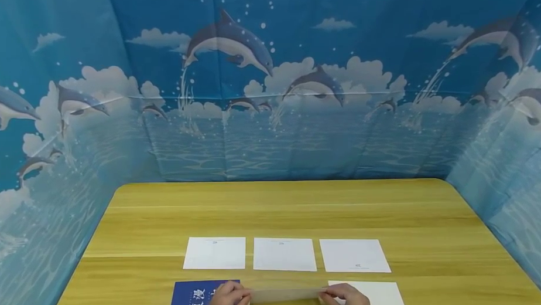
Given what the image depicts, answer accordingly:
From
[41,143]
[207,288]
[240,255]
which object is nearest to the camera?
[41,143]

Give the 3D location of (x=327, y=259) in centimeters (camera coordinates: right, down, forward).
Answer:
(13.3, 27.6, 64.1)

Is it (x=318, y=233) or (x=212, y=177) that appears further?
(x=212, y=177)

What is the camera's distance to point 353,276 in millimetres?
610

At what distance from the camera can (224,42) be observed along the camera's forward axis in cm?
59.6

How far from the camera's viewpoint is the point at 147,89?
0.65 meters

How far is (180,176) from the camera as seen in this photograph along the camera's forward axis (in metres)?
0.83

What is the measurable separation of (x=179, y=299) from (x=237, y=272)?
0.14 metres

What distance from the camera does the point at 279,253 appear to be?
2.130ft

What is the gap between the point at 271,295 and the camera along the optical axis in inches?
21.49

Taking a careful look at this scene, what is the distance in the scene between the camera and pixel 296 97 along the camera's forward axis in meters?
0.71

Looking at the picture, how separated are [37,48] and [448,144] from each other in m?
1.00

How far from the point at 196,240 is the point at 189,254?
0.04 metres

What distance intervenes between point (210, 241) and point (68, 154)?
1.276ft

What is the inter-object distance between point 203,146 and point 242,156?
0.12 meters

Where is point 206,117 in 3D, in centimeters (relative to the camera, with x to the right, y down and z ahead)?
(-16.4, -9.9, 70.4)

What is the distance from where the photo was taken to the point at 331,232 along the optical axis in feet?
2.35

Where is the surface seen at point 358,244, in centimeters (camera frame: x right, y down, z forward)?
(21.3, 24.9, 68.3)

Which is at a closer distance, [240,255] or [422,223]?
[240,255]

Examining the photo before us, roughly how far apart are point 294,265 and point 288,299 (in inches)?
3.69

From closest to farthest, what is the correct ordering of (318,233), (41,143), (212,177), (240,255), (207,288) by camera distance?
(41,143) < (207,288) < (240,255) < (318,233) < (212,177)

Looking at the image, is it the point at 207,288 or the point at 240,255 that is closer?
the point at 207,288

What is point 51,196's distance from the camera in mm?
531
